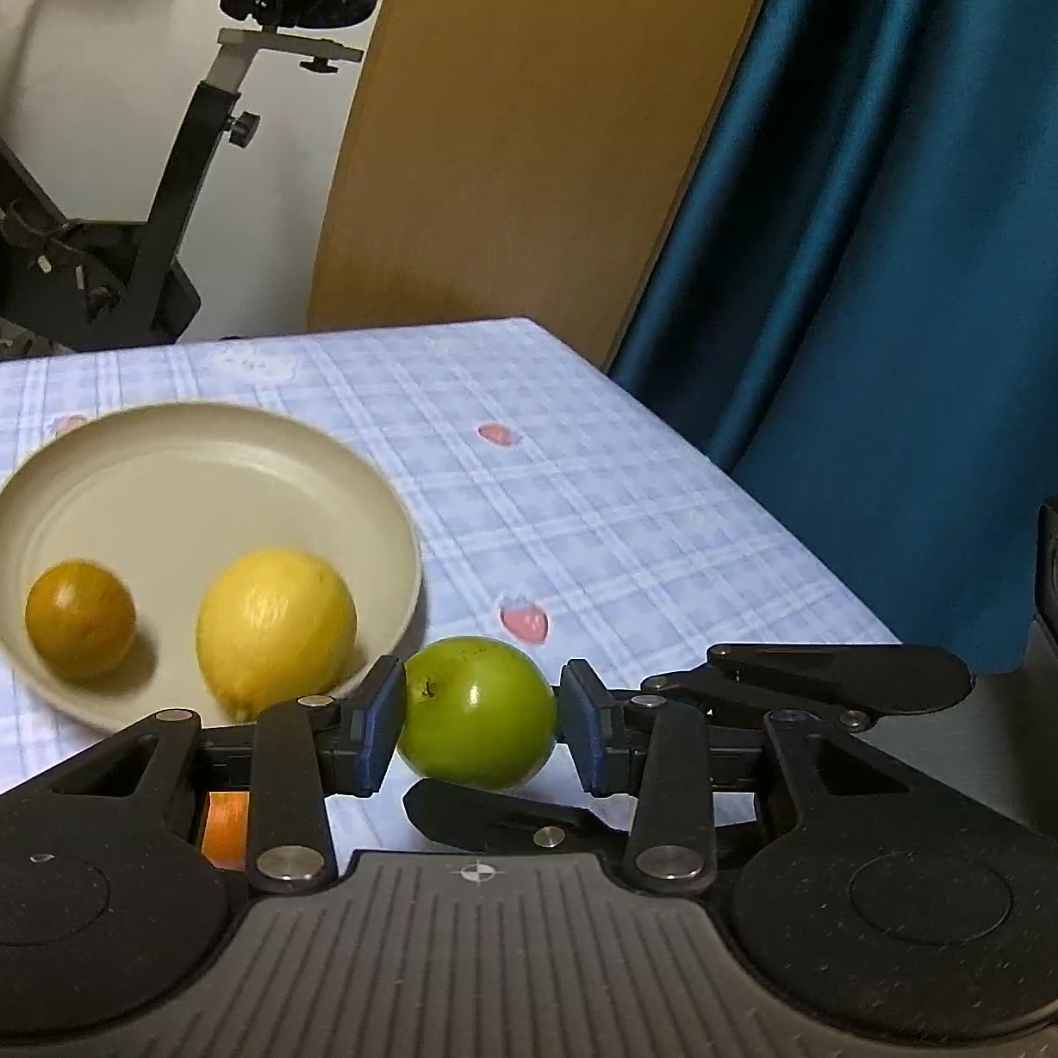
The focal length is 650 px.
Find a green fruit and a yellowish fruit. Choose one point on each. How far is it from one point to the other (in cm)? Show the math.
Green fruit: pixel (479, 706), depth ≈ 14.6 cm
Yellowish fruit: pixel (82, 613), depth ≈ 18.9 cm
Difference in the image plane ≈ 13.6 cm
Depth difference = 18.9 - 14.6 = 4.3 cm
Straight-line distance = √(difference in the image plane² + depth difference²) = √(13.6² + 4.3²) = 14.3 cm
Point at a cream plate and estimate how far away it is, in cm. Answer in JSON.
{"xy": [158, 495], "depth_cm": 28.3}
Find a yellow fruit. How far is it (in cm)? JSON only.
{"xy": [277, 620], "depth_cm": 19.9}
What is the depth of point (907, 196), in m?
0.34
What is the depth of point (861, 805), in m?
0.06
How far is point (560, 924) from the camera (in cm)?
5.0
